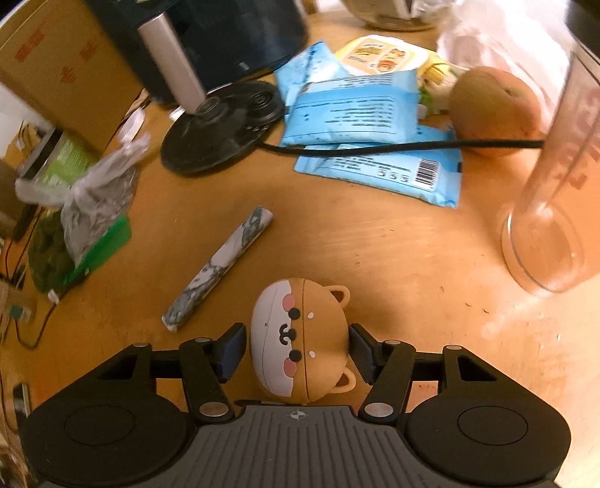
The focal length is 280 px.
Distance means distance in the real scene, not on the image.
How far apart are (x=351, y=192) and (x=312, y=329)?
0.130 meters

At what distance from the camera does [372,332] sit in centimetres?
17.0

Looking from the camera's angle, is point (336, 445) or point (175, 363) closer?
point (336, 445)

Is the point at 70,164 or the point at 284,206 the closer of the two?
the point at 284,206

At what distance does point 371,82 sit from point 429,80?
0.070 meters

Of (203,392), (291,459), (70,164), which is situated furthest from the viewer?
(70,164)

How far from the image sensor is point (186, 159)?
265 millimetres

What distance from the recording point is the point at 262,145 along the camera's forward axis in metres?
0.248

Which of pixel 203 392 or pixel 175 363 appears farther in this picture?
pixel 175 363

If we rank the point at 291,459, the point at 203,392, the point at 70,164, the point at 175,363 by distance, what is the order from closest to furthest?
1. the point at 291,459
2. the point at 203,392
3. the point at 175,363
4. the point at 70,164

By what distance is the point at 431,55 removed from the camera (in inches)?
7.25

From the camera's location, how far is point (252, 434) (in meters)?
0.051

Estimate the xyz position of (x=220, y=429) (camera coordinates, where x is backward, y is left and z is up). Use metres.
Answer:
(-0.051, 0.017, -0.036)

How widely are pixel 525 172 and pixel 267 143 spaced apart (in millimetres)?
236

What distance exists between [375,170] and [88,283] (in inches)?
13.01

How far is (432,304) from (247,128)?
0.737 feet

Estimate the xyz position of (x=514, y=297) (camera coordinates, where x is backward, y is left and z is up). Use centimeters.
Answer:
(-14.8, -14.7, -2.5)

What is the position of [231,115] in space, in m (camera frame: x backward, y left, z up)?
(-0.261, 0.069, 0.153)

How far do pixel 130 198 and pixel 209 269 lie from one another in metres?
0.180

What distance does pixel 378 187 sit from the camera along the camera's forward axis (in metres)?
0.202

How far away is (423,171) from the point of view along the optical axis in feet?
0.604

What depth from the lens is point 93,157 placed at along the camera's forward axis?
1.128 ft

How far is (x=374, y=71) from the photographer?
0.703ft
